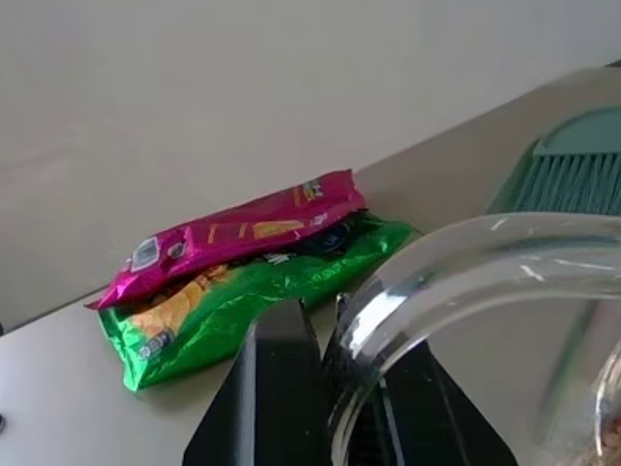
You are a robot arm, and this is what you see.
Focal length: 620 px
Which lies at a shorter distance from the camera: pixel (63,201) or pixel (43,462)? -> In the comparison between pixel (63,201) and pixel (43,462), the closer to the camera is pixel (43,462).
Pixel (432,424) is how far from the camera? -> By my estimate, pixel (432,424) is 0.067 meters from the camera.
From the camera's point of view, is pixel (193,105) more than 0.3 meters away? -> yes
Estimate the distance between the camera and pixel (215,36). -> Relative to the camera, pixel (215,36) sits at a depth of 0.647 meters.
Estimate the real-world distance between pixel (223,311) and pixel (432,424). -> The 3D distance between pixel (223,311) and pixel (432,424) comes to 0.298 meters.
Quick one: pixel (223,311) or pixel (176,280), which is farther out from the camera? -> Comparing how far pixel (176,280) and pixel (223,311) are from the camera, the farther is pixel (176,280).
